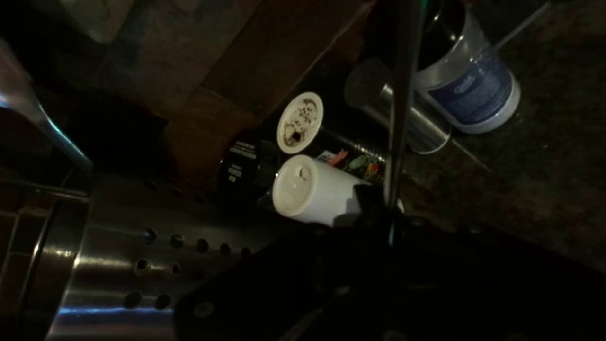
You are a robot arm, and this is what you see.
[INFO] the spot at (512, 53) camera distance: 0.228 m
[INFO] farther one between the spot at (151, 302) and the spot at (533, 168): The spot at (533, 168)
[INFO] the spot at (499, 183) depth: 0.210 m
